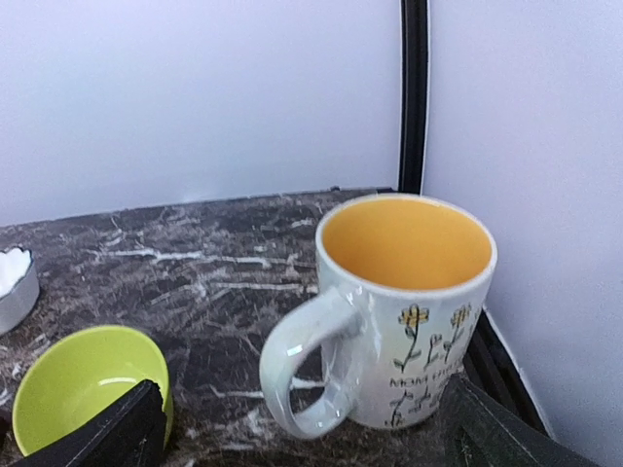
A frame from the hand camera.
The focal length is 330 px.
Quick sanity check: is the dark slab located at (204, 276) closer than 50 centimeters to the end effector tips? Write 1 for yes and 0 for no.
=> 1
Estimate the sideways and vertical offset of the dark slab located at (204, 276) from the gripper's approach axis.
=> left by 10.1 centimeters, down by 9.5 centimeters
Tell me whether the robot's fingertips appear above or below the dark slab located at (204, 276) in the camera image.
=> below
